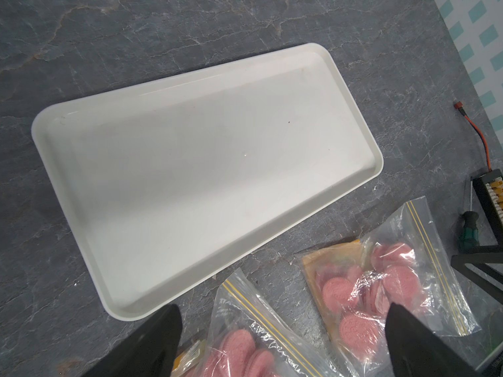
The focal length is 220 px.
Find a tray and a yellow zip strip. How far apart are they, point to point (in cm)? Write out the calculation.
Tray: at (190, 163), depth ≈ 27.8 cm
Yellow zip strip: at (228, 282), depth ≈ 23.4 cm
Gap across the image ≈ 13.5 cm
Depth gap = 27.8 - 23.4 = 4.4 cm
Distance = √(gap across the image² + depth gap²) = √(13.5² + 4.4²) = 14.2 cm
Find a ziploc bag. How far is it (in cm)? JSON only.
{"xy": [259, 361], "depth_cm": 23.7}
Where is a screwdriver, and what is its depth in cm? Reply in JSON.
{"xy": [468, 239], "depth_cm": 38.3}
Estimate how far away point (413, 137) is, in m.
0.42
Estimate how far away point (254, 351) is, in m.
0.24
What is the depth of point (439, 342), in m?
0.07
